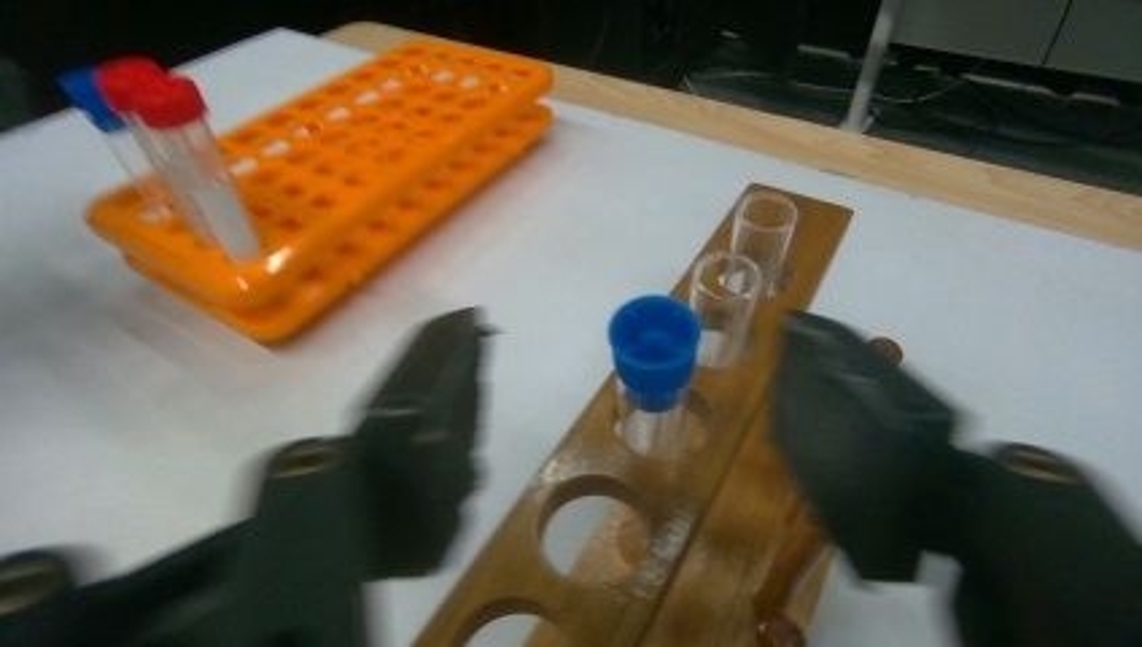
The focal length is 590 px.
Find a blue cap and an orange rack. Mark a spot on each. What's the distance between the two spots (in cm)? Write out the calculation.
Blue cap: at (655, 330), depth ≈ 10.7 cm
Orange rack: at (359, 163), depth ≈ 29.9 cm
Gap across the image ≈ 14.9 cm
Depth gap = 29.9 - 10.7 = 19.2 cm
Total distance = √(gap across the image² + depth gap²) = √(14.9² + 19.2²) = 24.3 cm
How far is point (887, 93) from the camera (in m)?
1.722
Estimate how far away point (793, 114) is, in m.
1.681
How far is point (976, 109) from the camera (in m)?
1.647
